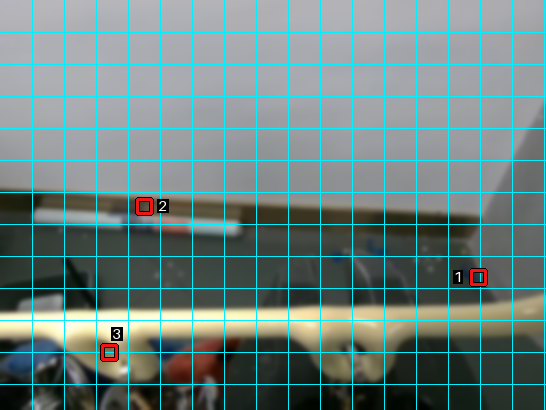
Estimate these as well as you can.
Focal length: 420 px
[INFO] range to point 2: 106 centimeters
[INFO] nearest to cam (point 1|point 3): point 3
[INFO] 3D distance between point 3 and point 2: 104 centimeters
